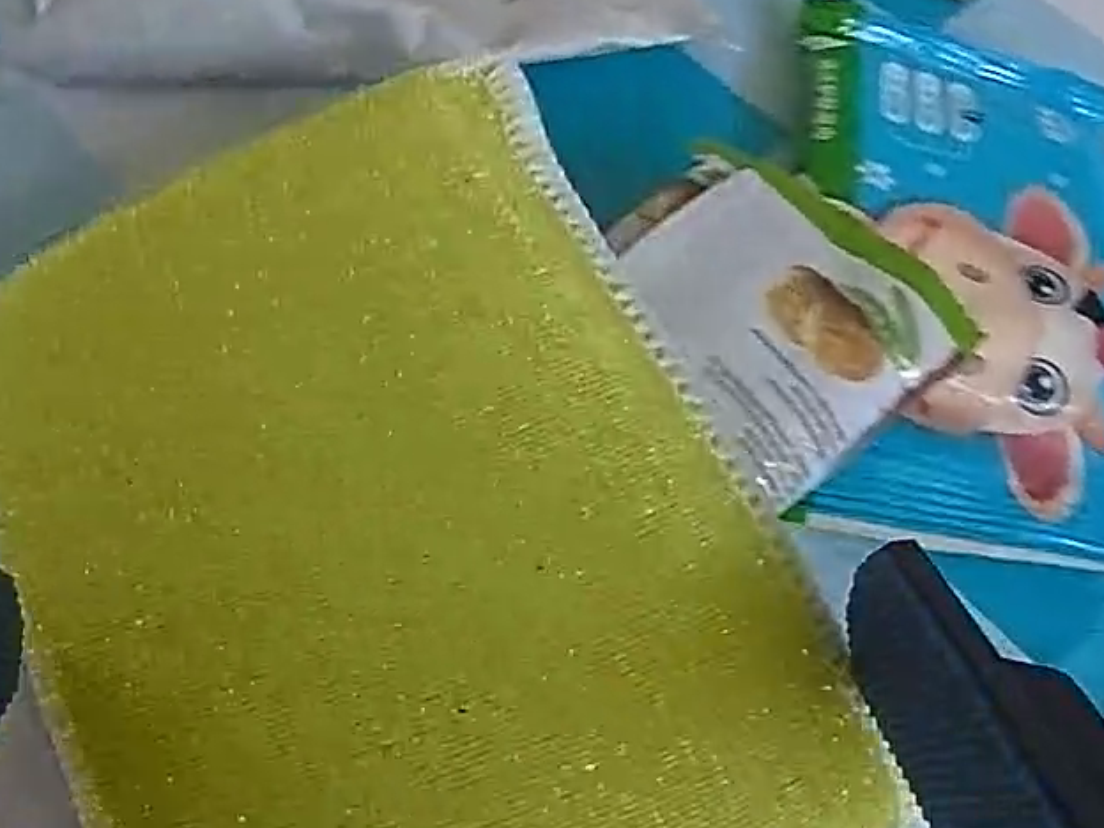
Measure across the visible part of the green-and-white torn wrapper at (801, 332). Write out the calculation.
Real size ≈ 4.2 cm
Opposite edges: (683, 200), (880, 421)
Size in pixels = √((880 - 683)² + (421 - 200)²) = 296 px
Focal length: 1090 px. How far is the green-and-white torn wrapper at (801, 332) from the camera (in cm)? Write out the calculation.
Depth = focal length · real size / size in pixels = 1090 · 4.2 / 296 = 15.5 cm
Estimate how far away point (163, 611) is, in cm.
11.5
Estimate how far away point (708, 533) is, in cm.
11.3
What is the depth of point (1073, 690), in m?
0.08
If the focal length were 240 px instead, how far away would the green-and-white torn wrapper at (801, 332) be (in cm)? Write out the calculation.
Depth = focal length · real size / size in pixels = 240 · 4.2 / 296 = 3.4 cm
